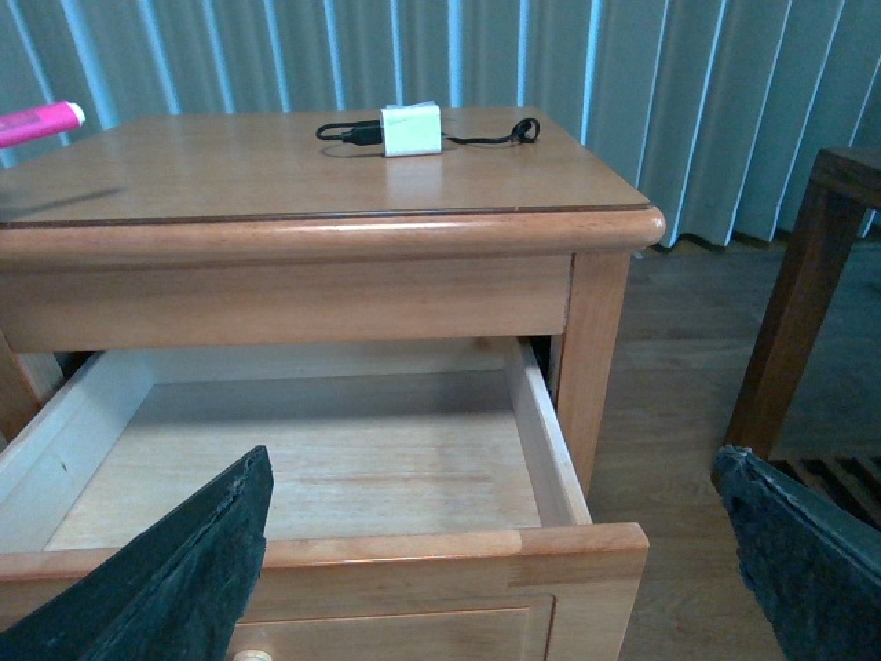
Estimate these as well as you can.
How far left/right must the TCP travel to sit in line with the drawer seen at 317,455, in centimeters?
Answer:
left: 10.7 centimeters
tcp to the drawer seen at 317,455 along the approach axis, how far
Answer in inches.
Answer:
10.0 inches
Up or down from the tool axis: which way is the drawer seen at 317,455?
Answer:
down
